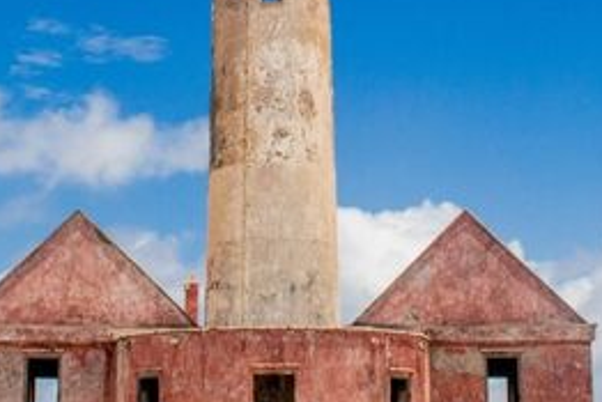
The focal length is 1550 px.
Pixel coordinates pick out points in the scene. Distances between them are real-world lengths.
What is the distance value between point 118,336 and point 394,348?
5.81 m

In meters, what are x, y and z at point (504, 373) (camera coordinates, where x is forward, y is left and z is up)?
(34.89, -4.54, -3.84)

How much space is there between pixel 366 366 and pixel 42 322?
8042 mm

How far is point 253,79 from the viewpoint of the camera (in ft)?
106

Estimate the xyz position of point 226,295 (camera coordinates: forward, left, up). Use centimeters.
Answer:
(3183, 153, -193)

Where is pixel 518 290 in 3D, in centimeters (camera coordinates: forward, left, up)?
(3472, -484, -199)

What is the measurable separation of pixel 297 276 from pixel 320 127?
3.20m

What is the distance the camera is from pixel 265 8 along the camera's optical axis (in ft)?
107

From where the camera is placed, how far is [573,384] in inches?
1347

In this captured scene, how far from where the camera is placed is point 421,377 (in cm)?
3099

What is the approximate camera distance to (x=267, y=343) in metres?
28.6

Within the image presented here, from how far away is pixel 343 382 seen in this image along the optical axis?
28731 mm

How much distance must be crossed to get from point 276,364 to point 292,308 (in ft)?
10.4

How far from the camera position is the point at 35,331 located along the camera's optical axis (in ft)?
109

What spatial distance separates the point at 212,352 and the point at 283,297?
3275 millimetres

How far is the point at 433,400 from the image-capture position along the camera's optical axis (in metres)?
33.8

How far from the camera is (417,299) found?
3462 centimetres

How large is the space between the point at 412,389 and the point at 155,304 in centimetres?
660
